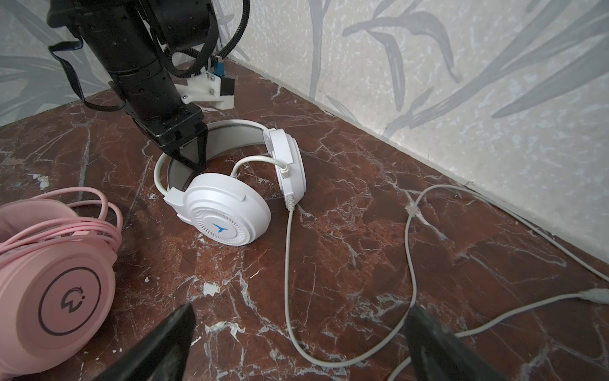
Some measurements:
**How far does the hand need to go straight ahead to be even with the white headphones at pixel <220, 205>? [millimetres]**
122 mm in the pointing direction.

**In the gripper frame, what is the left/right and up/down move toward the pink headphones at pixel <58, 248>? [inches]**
The gripper should go 8.2 in to the left and 1.5 in down.

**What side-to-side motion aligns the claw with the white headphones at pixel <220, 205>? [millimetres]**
Estimate: 72 mm to the left.

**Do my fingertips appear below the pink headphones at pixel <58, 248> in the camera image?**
Yes.

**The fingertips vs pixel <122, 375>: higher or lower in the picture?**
The fingertips are higher in the picture.

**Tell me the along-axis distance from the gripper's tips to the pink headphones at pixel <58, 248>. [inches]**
Approximately 3.5 in.

